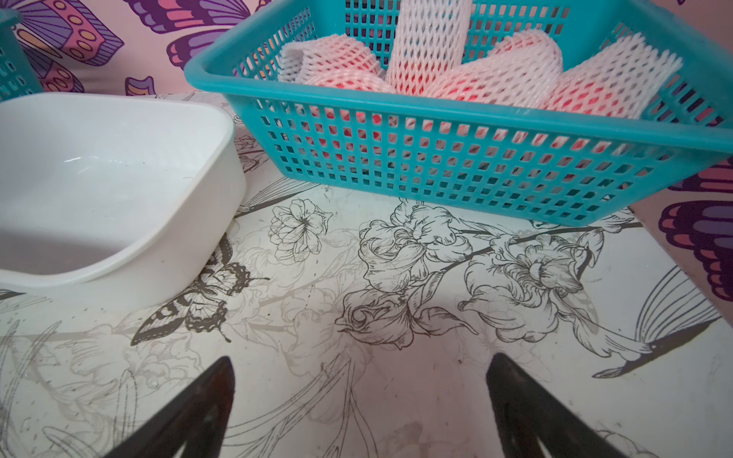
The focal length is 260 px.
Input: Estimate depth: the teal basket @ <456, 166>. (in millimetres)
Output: Approx. 184mm.
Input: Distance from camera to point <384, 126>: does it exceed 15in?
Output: No.
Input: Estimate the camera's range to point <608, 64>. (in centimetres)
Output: Approx. 18.8cm.
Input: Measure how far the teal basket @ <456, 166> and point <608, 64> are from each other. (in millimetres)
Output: Approx. 134mm.
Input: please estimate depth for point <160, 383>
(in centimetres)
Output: Approx. 15.7cm.
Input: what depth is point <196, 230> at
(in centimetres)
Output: Approx. 17.6cm.
